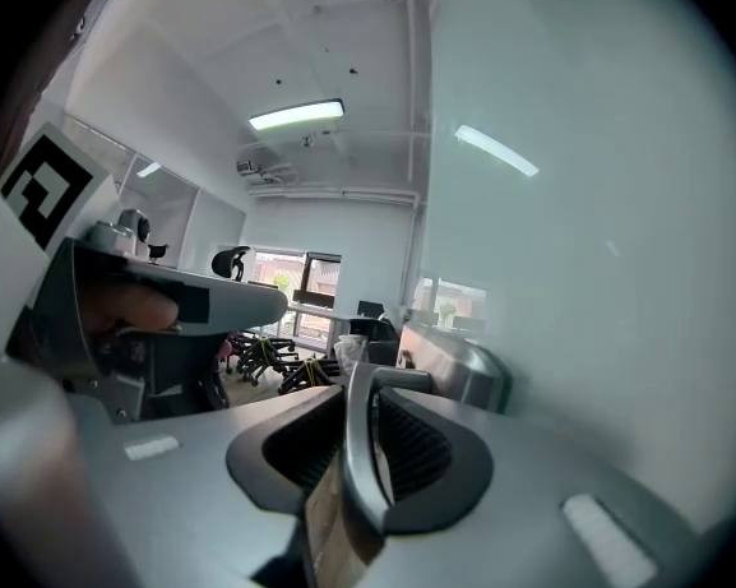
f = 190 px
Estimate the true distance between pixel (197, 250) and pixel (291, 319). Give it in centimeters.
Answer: 219.0
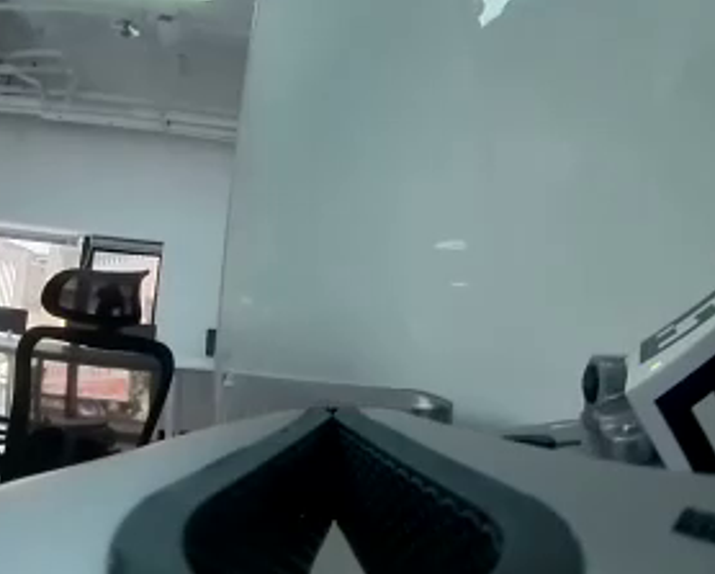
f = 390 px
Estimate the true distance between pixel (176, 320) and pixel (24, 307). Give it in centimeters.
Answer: 153.9
